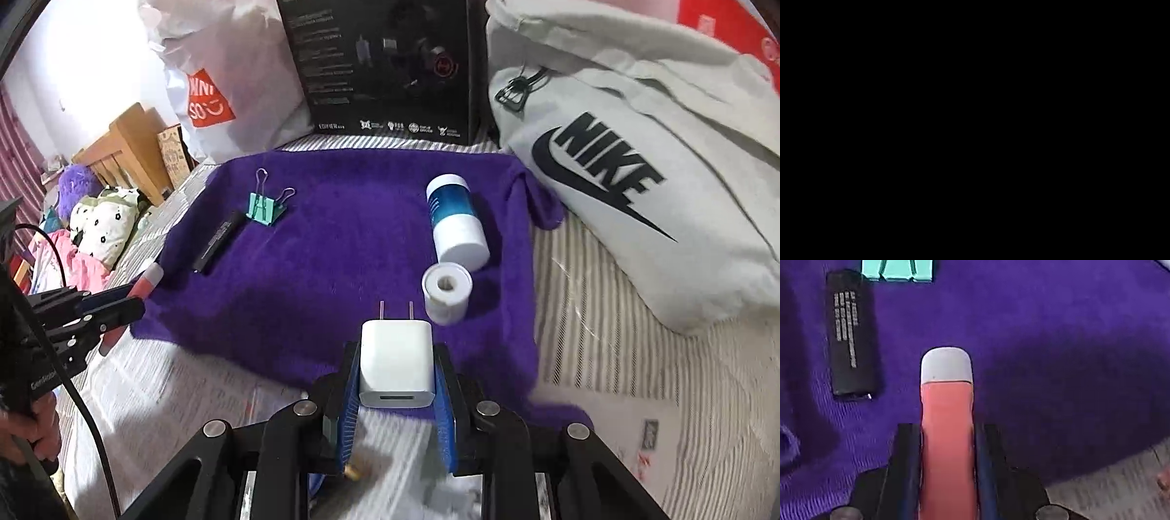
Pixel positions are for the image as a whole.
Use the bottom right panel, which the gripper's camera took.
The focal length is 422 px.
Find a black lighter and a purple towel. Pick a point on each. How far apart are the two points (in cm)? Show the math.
Black lighter: at (851, 343), depth ≈ 20.1 cm
Purple towel: at (1021, 347), depth ≈ 22.2 cm
Difference in the image plane ≈ 8.6 cm
Depth difference = 22.2 - 20.1 = 2.1 cm
Straight-line distance = √(difference in the image plane² + depth difference²) = √(8.6² + 2.1²) = 8.9 cm
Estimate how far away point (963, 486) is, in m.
0.108
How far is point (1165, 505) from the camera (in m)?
0.176
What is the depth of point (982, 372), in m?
0.210
